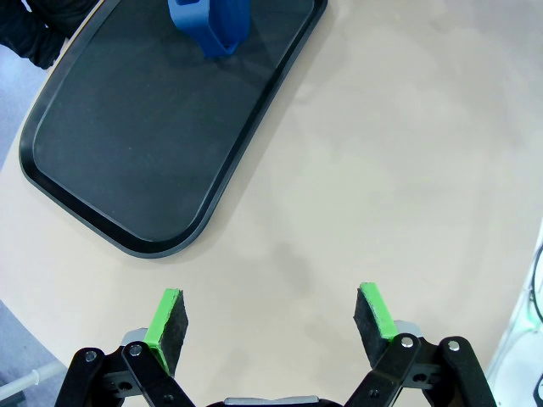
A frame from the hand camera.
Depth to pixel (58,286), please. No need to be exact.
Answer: roughly 26cm
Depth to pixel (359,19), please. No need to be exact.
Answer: roughly 27cm
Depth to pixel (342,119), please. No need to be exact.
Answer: roughly 26cm
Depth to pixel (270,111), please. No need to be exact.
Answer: roughly 26cm
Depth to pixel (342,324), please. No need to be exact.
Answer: roughly 24cm
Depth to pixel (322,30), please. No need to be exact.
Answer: roughly 27cm
